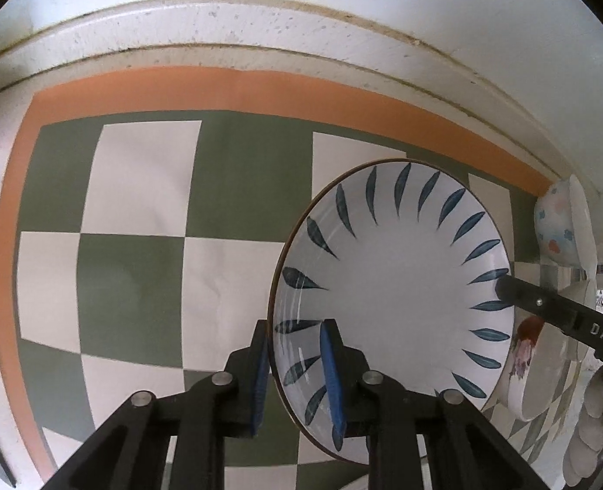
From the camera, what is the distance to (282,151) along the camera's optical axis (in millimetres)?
158

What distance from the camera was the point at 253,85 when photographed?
158 mm

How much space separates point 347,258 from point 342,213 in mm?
22

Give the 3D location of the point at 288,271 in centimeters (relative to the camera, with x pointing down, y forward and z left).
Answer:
(1.1, 11.0, 0.5)

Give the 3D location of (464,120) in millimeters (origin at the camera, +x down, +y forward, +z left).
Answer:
(-122, 206, -158)

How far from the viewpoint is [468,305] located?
148 mm

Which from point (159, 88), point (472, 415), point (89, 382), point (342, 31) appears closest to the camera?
point (472, 415)

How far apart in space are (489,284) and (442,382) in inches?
2.78

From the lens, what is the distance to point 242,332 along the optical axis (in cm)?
14.3

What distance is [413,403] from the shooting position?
60 mm

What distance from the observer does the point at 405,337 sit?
0.138 m

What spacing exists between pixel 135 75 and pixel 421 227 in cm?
21.8

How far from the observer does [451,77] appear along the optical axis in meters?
0.195

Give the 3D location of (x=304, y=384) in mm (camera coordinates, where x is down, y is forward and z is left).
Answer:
(62, 110, -2)

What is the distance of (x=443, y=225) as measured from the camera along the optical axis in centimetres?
14.4

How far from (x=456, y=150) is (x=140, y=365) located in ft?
0.934

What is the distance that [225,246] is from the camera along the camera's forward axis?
14.5 cm

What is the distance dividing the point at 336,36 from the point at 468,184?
166mm

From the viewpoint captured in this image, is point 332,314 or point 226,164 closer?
point 332,314

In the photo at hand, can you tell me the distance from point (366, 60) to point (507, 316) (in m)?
0.229

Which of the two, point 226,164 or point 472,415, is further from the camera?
point 226,164

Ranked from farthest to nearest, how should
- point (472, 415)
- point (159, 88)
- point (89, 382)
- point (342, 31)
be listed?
point (342, 31), point (159, 88), point (89, 382), point (472, 415)
